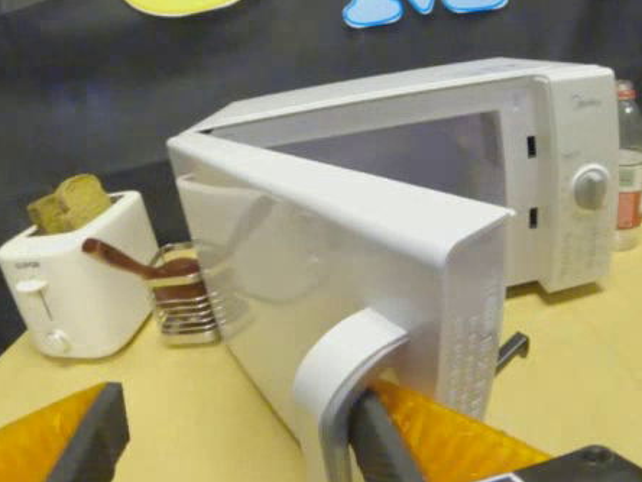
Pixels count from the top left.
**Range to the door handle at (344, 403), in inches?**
about 5.2 in

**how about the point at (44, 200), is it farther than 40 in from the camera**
no

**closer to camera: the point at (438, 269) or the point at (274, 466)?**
the point at (438, 269)

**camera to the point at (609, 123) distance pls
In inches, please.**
about 15.0 in

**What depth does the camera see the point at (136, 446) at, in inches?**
about 13.9 in

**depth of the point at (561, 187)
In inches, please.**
about 16.1 in

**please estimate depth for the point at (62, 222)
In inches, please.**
about 18.9 in

